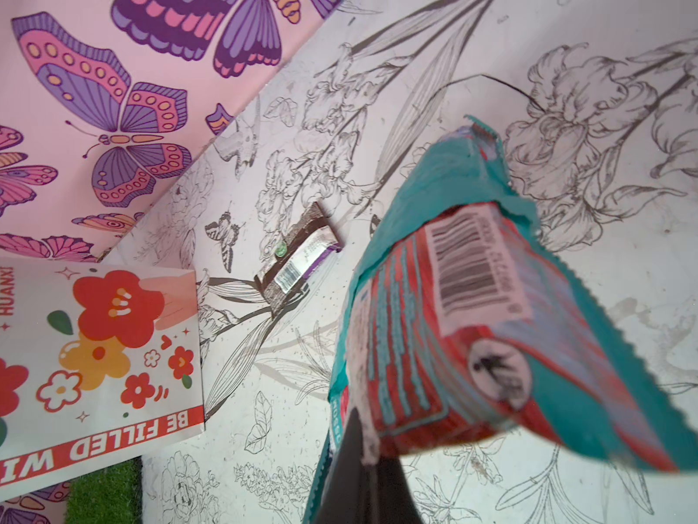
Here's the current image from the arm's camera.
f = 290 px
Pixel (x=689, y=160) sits 161 millimeters from the camera.
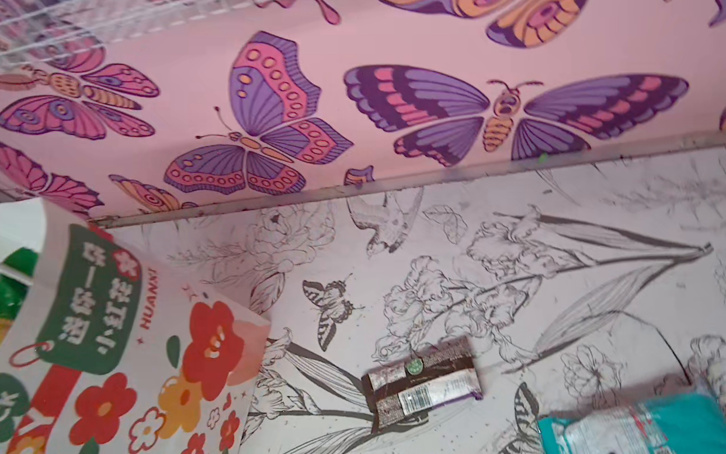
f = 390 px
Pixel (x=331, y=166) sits 586 millimeters from the camera.
